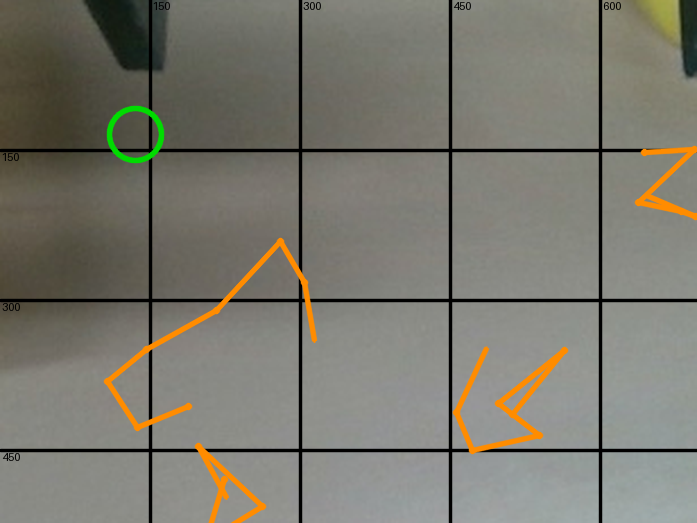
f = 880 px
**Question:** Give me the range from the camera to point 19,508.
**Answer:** 306 mm

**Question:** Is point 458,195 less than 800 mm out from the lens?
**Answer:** yes

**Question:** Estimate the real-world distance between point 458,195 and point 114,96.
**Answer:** 134 mm

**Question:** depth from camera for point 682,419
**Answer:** 331 mm

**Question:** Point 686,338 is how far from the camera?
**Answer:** 337 mm

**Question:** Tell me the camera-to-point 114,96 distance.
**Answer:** 336 mm

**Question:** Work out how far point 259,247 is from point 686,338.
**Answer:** 168 mm

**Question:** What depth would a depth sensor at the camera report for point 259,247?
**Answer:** 331 mm

